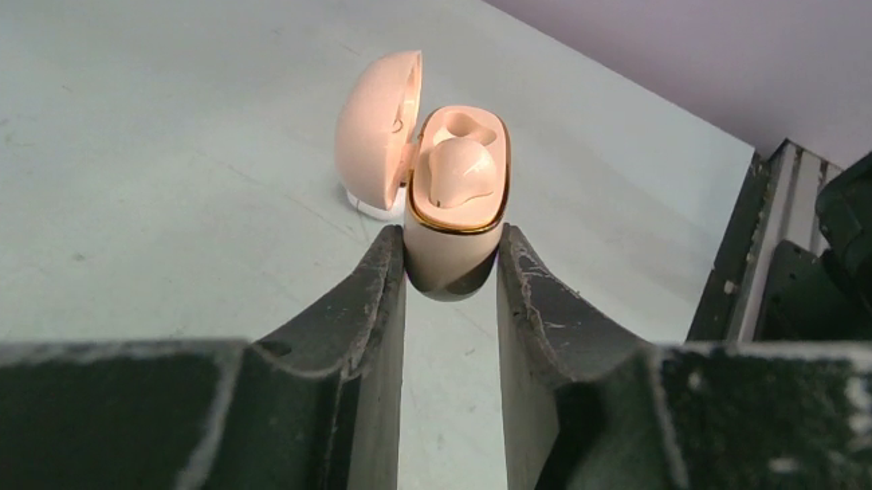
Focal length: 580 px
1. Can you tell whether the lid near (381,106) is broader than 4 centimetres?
no
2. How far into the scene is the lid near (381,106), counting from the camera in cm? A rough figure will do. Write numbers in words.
twelve centimetres
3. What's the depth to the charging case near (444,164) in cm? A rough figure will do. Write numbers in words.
twelve centimetres
